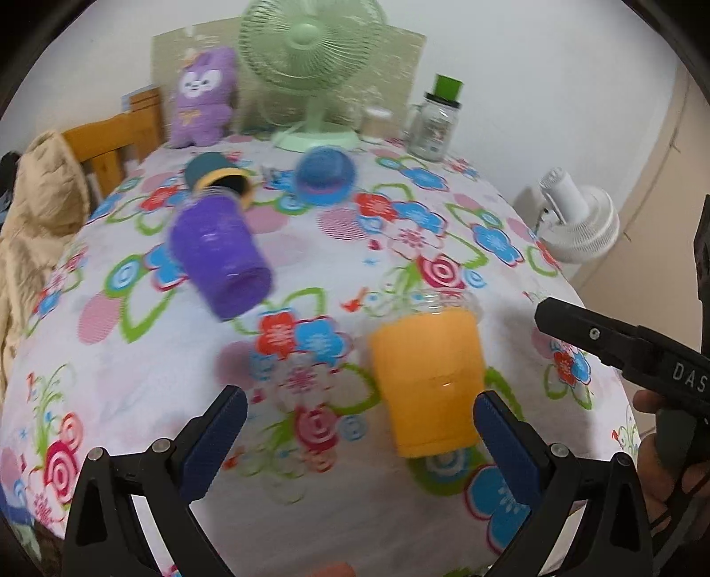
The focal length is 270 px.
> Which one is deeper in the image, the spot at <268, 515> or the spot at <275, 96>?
The spot at <275, 96>.
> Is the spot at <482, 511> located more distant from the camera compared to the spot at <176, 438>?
Yes.
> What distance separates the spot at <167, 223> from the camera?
Approx. 24.6cm.
